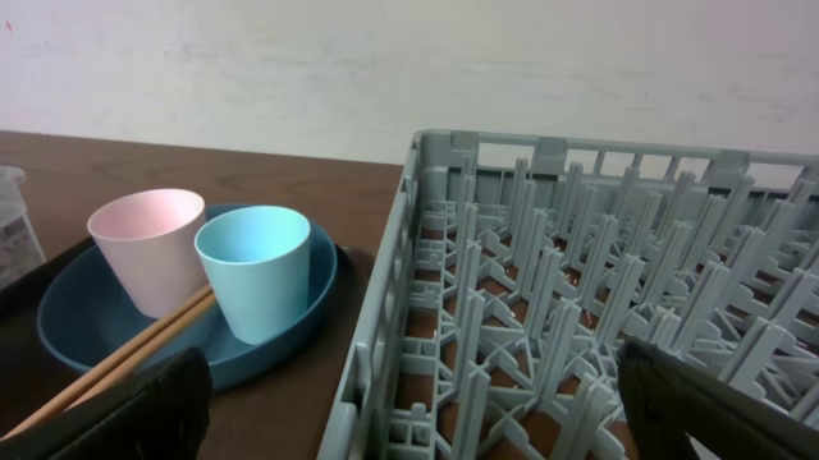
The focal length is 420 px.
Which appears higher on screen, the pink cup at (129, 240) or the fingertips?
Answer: The pink cup at (129, 240) is higher in the picture.
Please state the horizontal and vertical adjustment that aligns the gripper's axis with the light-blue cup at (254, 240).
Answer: It's 11.6 centimetres left and 6.8 centimetres down in the gripper's frame.
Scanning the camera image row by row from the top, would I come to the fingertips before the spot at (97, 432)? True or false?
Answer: True.
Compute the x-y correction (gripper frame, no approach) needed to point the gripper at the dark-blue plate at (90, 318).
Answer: Shift 23.4 centimetres left and 11.6 centimetres down.
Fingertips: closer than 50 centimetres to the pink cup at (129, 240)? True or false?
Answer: True.
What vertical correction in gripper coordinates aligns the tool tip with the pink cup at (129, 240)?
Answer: The up/down move of the end effector in its own frame that lines it up with the pink cup at (129, 240) is 5.0 centimetres down.
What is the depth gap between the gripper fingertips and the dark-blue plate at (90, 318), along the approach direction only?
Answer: 17.5 centimetres.
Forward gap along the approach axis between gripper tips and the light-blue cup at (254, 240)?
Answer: Around 20.9 centimetres to go.
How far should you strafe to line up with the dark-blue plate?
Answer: Probably 23.4 centimetres left.
